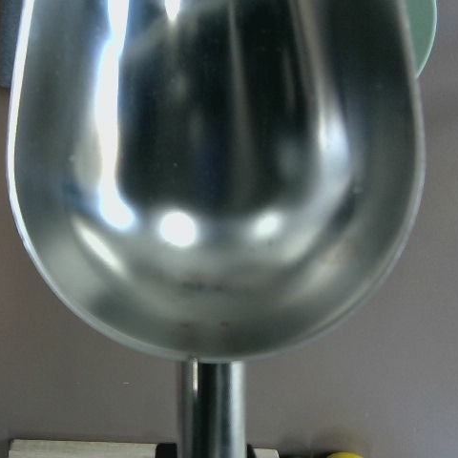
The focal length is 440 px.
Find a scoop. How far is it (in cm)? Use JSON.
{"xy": [213, 161], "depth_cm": 10.3}
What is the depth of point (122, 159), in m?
0.10
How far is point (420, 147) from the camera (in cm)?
11.7
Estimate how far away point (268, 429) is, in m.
0.55
